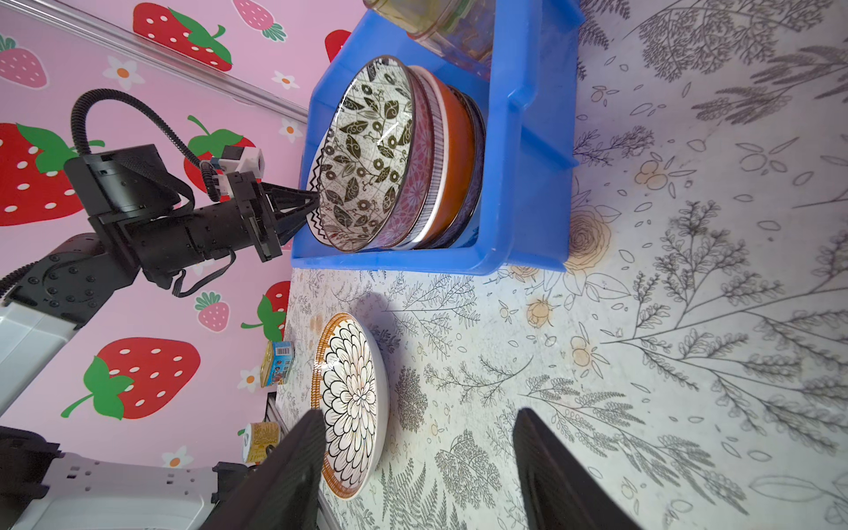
To open up space between the gripper and the leaf-patterned bowl at 369,138, which way should the gripper move sideways?
Answer: right
Straight-line check: does the small bowl at 349,374 lie more than 80 cm from the fingertips? (yes/no)
Answer: no
To reach the smooth blue plastic bin at 525,100, does the leaf-patterned bowl at 369,138 need to go left or right, judging by the image?
Answer: right
Would 4.1 cm of travel straight ahead put the fingertips short of the smooth blue plastic bin at 525,100? (yes/no)
Answer: yes
The small bowl at 349,374 is the goal: which vertical direction on screen gets the leaf-patterned bowl at 369,138 there?
Answer: down
